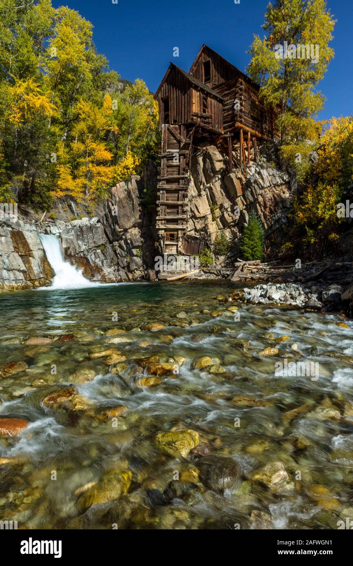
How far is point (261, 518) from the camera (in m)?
2.736
